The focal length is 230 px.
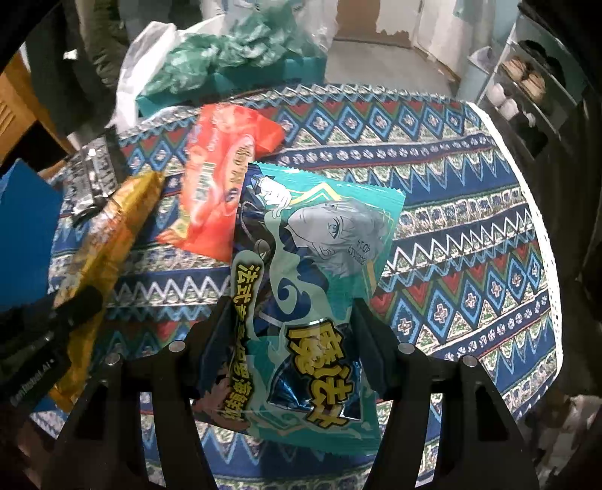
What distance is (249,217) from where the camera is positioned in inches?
4.91

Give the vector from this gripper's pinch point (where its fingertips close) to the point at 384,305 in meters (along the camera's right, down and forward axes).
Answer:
(0.072, 0.012, 0.040)

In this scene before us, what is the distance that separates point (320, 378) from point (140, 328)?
16.4 cm

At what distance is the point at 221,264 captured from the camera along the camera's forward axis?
186mm

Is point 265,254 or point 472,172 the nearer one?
point 265,254

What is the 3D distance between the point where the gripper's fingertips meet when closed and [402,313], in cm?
9.7

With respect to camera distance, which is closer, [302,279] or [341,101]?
[302,279]

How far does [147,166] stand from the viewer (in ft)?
0.710

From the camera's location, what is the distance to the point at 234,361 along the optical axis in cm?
9.7

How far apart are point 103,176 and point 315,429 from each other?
0.289 m

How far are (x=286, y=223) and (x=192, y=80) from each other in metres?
0.286

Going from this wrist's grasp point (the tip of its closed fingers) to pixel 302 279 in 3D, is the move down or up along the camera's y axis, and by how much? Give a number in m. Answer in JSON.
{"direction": "up", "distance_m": 0.021}

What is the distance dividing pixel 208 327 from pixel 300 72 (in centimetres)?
41.7

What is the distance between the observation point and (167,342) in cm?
16.1

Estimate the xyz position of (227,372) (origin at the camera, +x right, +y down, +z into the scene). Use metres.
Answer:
(-0.031, 0.062, 0.096)

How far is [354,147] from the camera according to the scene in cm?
21.7

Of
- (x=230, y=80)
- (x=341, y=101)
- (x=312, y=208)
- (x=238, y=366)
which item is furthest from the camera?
(x=230, y=80)

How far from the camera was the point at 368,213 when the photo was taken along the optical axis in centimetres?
12.0

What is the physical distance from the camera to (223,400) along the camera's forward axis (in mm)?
89

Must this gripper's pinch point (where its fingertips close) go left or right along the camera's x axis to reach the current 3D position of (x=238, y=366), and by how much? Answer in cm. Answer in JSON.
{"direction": "left", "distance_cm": 2.6}

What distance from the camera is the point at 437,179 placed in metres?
0.202

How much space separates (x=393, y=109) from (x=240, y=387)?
11.67 inches

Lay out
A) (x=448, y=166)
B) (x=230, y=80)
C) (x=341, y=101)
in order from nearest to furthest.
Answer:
(x=448, y=166)
(x=341, y=101)
(x=230, y=80)

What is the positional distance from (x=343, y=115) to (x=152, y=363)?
26.3cm

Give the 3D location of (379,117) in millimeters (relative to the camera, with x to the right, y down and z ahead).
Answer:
(100, -143, 222)

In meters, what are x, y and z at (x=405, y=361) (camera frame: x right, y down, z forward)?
(0.038, 0.040, 0.064)

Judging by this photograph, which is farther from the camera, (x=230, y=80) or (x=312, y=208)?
(x=230, y=80)
